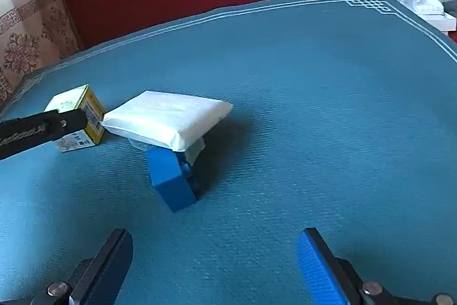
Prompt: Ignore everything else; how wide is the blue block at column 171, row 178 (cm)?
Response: 2.6cm

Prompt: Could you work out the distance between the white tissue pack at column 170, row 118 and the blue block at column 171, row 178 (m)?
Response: 0.039m

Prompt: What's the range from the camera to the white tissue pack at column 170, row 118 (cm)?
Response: 17.2cm

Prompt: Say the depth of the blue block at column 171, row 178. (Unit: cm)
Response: 16.1cm

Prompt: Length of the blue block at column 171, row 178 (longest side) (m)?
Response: 0.041m

